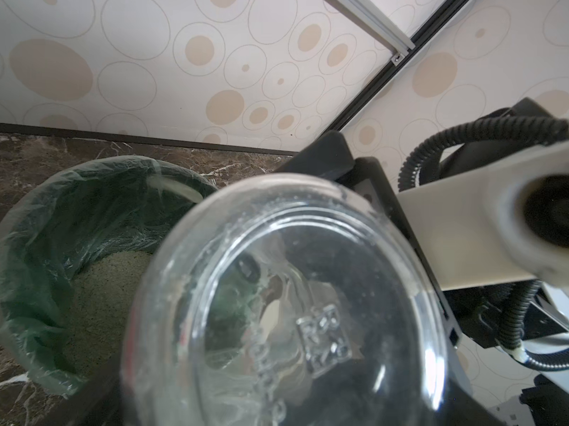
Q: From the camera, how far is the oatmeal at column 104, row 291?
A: ~327 mm
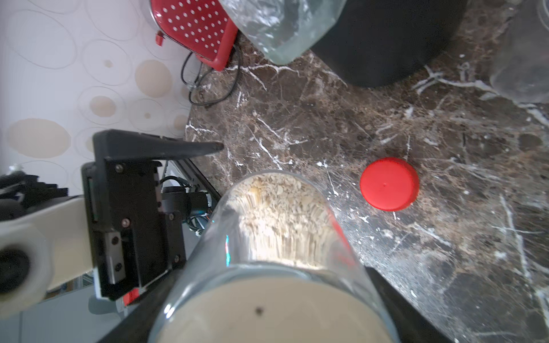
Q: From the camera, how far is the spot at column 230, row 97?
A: ~516 mm
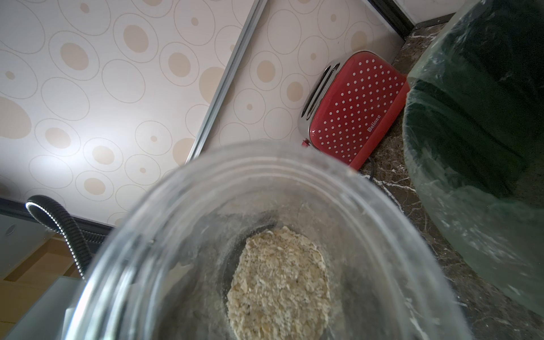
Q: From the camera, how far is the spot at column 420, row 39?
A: ~524 mm
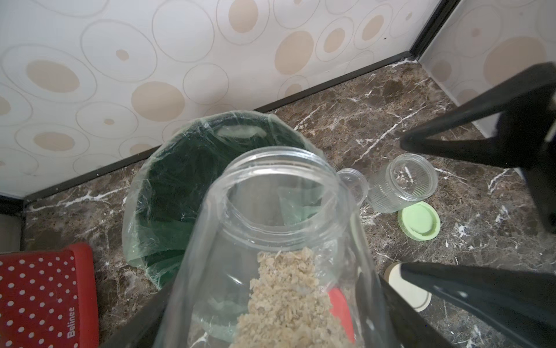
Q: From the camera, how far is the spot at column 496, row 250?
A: ~406 mm
